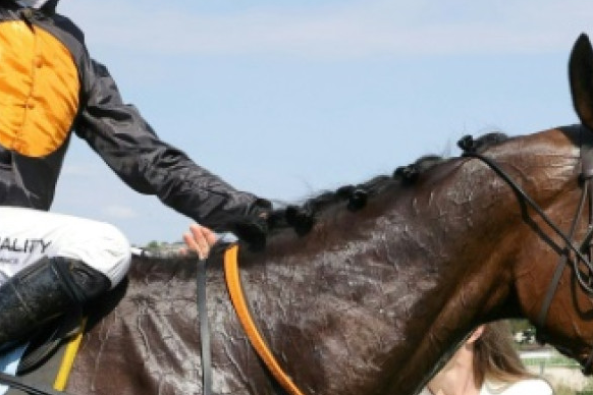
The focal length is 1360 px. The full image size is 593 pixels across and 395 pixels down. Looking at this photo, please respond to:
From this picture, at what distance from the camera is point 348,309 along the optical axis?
157 inches

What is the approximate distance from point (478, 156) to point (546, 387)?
2.20 metres

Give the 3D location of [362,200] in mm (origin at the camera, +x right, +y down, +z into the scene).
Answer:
(197, 7, 4147)

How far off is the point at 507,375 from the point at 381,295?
2215 mm

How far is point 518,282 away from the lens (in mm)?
4004

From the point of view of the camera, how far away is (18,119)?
4.20m

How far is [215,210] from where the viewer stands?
4376 mm

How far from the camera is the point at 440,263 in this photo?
3.99 meters

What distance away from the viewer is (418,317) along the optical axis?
13.0 feet

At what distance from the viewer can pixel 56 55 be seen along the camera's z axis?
14.3 ft

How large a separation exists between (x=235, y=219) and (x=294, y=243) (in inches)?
9.1

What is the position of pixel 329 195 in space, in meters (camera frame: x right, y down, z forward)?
(0.10, -0.01, 4.24)

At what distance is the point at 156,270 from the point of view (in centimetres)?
412

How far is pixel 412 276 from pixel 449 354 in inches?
11.0

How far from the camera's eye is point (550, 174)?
3.99 m

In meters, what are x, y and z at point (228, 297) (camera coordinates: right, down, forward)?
(-0.20, 0.29, 4.02)

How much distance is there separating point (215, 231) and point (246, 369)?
59cm

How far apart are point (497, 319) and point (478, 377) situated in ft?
6.71
